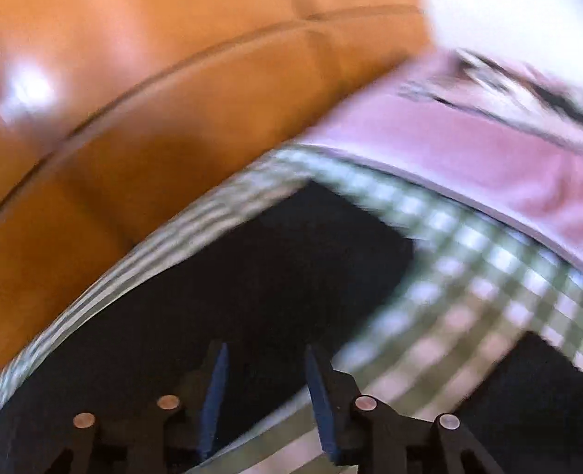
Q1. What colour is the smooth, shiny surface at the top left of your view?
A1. It is orange-brown.

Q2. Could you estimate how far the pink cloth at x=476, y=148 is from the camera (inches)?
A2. 6.5in

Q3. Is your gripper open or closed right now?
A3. Your gripper is open.

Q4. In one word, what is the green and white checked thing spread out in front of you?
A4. Fabric

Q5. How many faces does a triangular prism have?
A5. Five faces

